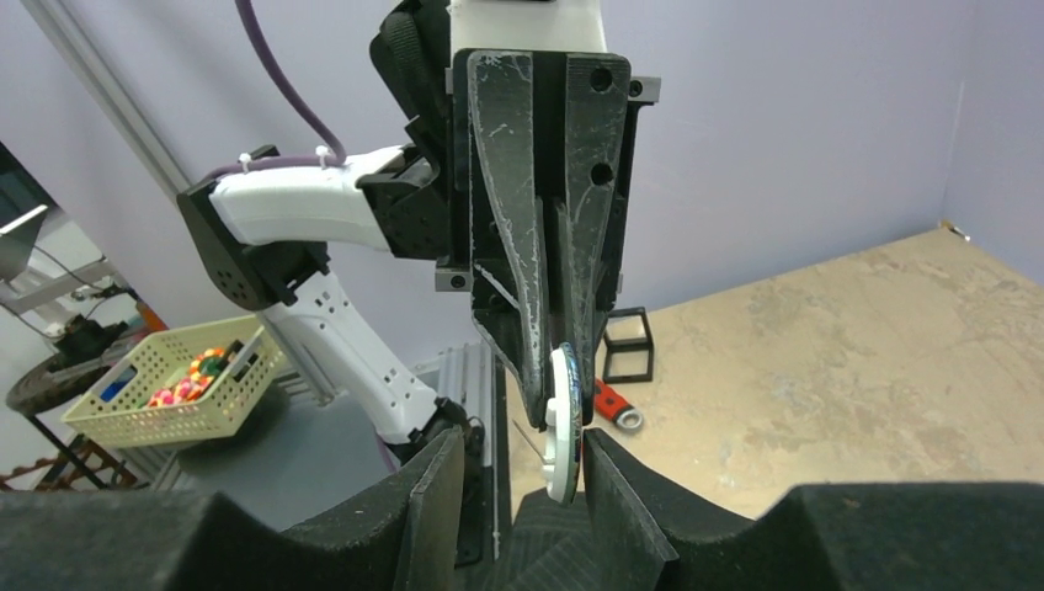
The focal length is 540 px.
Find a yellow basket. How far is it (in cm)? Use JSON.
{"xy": [110, 418], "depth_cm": 81.9}
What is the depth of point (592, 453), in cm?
12.0
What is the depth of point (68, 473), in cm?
222.4
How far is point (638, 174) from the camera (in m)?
0.756
